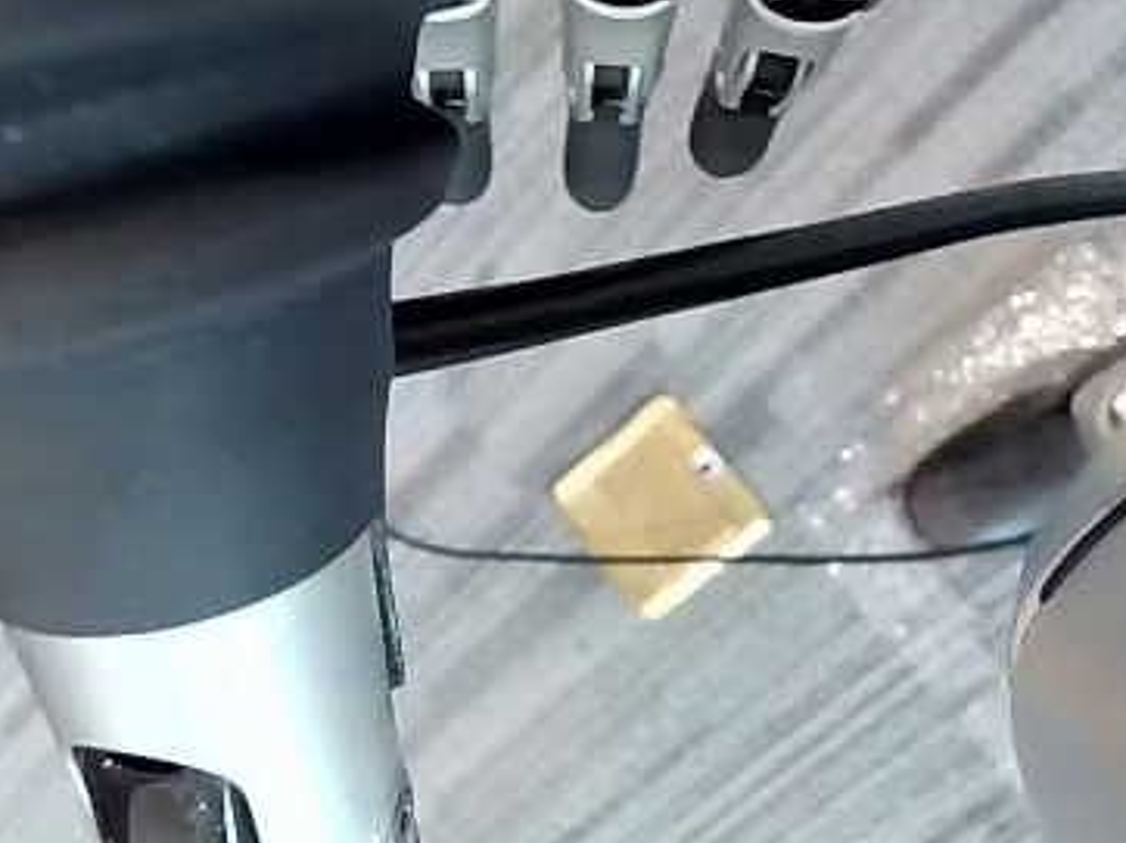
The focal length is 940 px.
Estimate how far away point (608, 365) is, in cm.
68.8
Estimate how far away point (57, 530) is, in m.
0.057
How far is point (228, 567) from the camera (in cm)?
6.3
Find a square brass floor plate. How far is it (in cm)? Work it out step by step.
Position in the image: (660, 508)
Edges: (604, 442), (712, 575)
Size in pixels = sqrt((712 - 604)^2 + (575 - 442)^2) = 171 px
Real size: about 12.0 cm
Depth = focal length * real size / size in pixels = 940 * 12.0 / 171 = 66.0 cm
